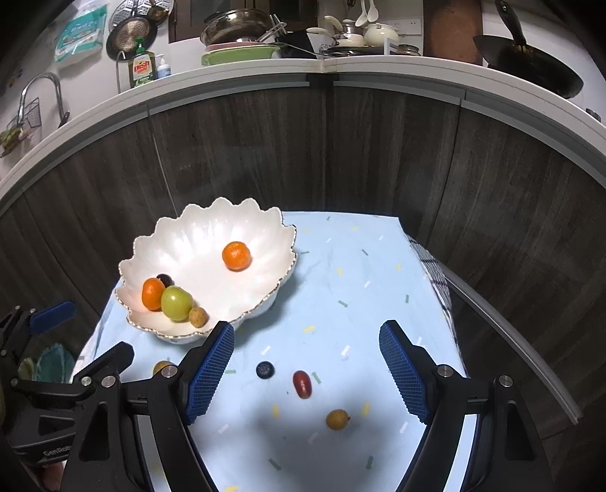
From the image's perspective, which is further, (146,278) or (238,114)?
(238,114)

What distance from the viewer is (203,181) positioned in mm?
501

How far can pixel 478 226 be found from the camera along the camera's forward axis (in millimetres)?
320

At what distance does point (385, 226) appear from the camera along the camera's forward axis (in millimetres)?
432

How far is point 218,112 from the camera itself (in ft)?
1.37

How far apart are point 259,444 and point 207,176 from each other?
0.54m

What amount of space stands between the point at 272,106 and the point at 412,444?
670 millimetres

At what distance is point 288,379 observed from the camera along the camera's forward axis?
0.24 metres

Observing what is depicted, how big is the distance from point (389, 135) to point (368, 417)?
0.48m

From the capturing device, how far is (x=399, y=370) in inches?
3.43

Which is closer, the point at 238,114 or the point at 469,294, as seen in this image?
the point at 469,294

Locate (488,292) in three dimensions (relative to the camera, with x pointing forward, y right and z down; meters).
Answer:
(0.337, 0.341, 0.059)

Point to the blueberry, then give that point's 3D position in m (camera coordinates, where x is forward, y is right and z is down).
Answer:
(264, 370), at (0.240, -0.047, 0.123)

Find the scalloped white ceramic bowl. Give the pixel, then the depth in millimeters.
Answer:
(212, 265), 371 millimeters

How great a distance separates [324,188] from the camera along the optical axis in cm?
71.1

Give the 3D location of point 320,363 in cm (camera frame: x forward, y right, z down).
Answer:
(25.4, 1.7, 12.0)

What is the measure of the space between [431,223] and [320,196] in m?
0.39

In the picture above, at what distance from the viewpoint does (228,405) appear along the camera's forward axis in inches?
8.43
